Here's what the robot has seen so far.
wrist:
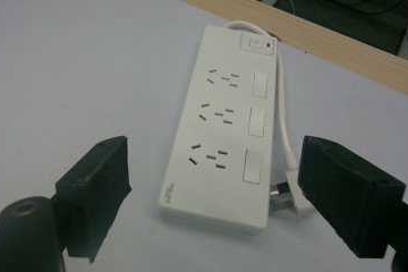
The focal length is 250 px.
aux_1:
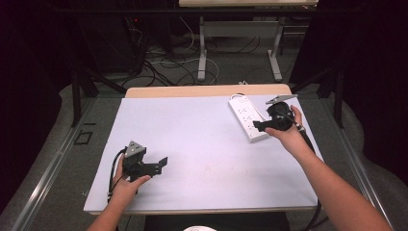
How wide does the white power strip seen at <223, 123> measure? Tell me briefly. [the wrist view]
8.3 centimeters
